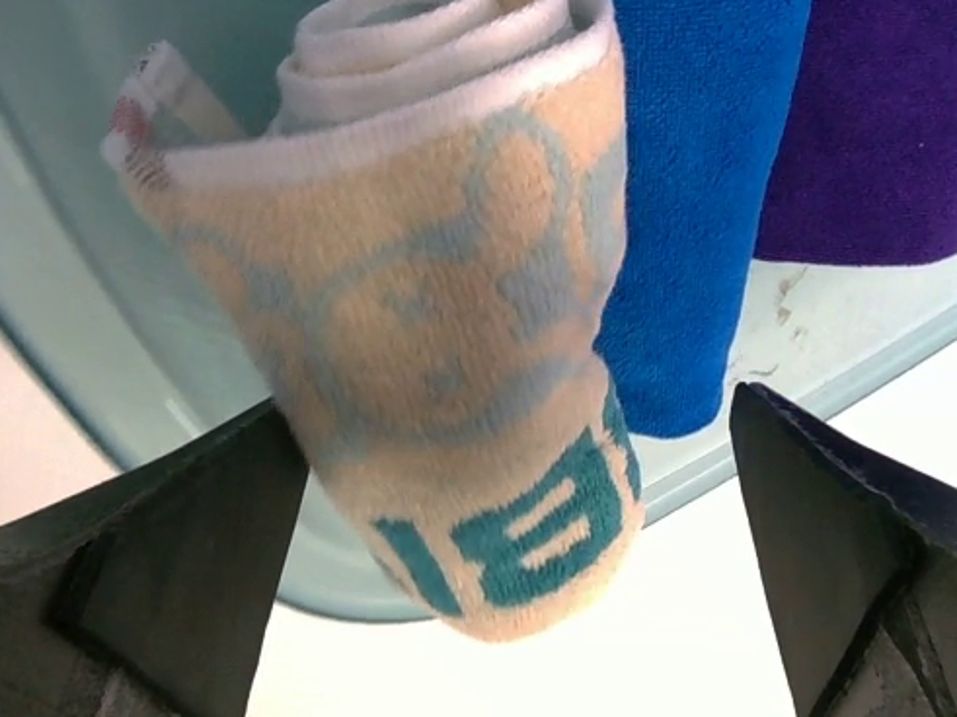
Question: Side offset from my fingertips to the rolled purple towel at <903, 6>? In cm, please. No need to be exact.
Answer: 10 cm right, more or less.

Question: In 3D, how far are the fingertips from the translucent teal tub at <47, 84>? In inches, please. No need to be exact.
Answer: It measures 5 in.

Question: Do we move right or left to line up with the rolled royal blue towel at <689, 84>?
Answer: I'm going with right.

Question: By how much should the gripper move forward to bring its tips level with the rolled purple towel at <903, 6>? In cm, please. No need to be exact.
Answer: About 10 cm along the axis.

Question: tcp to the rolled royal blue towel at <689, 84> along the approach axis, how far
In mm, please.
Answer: The rolled royal blue towel at <689, 84>: 51 mm.

